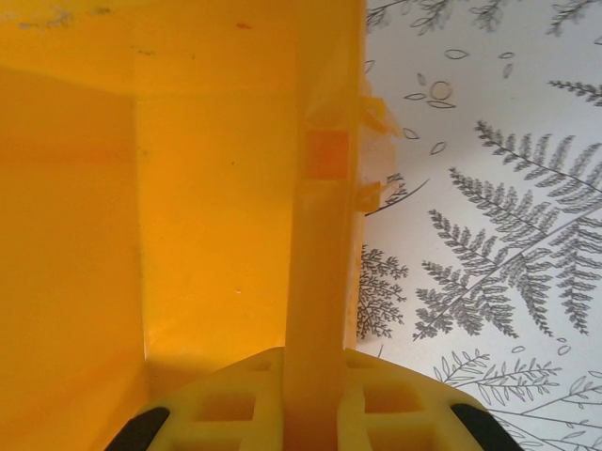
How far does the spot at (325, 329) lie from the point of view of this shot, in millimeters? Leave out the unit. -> 62
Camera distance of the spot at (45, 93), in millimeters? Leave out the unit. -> 120
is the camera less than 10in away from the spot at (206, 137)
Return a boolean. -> true
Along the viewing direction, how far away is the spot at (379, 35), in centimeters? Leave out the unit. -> 14.2
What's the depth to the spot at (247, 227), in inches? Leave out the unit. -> 5.9
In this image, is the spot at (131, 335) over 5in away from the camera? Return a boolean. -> true
